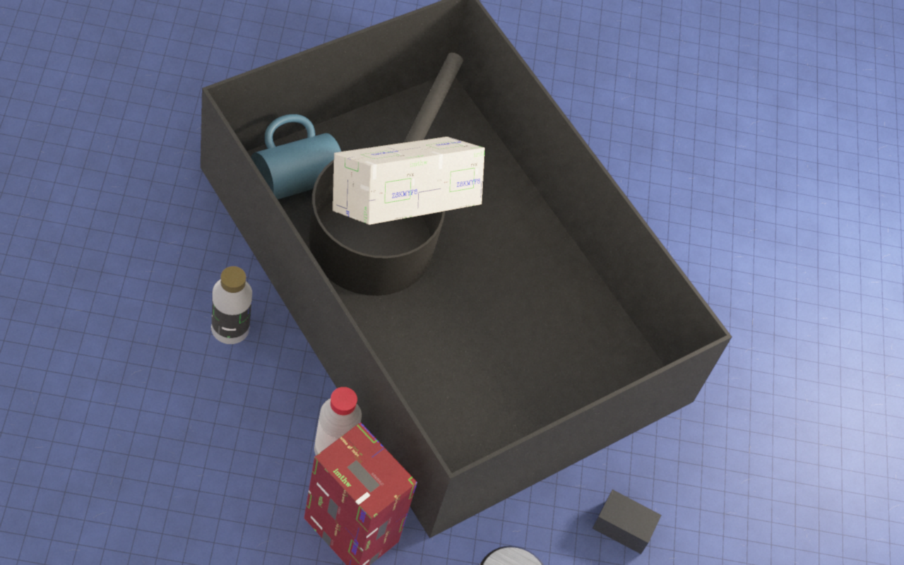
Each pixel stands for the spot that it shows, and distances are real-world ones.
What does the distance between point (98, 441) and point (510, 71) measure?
2.365 ft

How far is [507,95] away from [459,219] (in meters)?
0.182

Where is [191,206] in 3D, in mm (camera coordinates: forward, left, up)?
(2089, 342, 100)

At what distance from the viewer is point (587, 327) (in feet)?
6.814

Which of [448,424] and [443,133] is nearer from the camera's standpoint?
[448,424]

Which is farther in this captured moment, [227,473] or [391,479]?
[227,473]

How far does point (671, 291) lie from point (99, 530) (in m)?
0.748

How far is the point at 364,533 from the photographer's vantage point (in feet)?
5.747

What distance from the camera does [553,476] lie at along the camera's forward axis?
1959 millimetres

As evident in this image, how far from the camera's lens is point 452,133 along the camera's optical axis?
7.255 ft

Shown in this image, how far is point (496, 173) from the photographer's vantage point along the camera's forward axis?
218.6cm

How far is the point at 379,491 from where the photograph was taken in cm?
172.7

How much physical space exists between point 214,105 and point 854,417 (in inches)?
36.02

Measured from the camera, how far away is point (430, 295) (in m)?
2.067

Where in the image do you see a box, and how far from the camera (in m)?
(358,497), 1.720 m

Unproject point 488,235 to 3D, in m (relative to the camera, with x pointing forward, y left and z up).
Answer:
(2.130, -0.049, 0.063)

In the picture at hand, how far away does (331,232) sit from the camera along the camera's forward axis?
2091 mm

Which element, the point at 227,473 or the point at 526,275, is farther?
the point at 526,275
